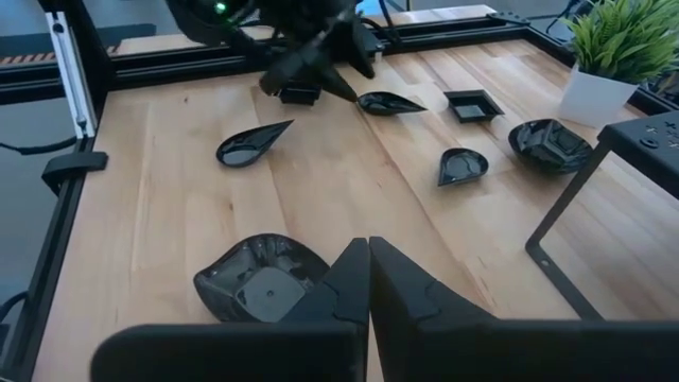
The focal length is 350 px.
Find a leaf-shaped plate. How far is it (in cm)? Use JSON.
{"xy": [260, 278], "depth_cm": 26.9}
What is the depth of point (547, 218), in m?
0.292
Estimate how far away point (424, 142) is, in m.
0.424
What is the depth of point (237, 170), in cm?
38.2
